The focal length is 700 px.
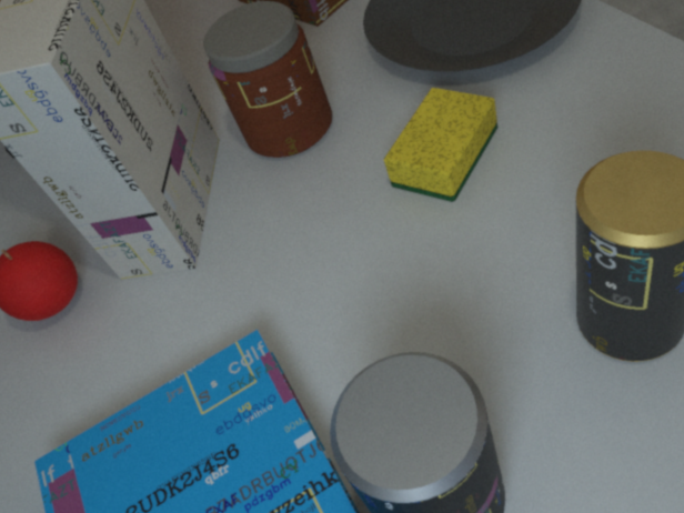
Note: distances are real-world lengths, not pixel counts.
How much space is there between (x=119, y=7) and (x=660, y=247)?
398 millimetres

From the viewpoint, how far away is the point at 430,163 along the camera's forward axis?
524 millimetres

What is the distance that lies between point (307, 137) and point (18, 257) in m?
0.246

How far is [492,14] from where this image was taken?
664 mm

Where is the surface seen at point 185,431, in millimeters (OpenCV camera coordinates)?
(-97, 109, 440)

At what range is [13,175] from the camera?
0.709 m

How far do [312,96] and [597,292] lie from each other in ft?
1.005

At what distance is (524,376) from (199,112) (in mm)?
365

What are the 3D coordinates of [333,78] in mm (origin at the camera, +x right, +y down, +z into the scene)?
(-8, -172, 674)

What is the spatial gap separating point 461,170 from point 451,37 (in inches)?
7.56

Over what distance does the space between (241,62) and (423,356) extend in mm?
307

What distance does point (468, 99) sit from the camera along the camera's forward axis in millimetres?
557

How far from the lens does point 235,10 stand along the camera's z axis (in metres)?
0.582

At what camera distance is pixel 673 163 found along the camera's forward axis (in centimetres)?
35.2

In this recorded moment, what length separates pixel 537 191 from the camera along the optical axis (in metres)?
0.523

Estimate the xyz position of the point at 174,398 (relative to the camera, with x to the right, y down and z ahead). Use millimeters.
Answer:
(-107, 91, 457)

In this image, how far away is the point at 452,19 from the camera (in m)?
0.676

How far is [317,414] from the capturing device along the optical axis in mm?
458
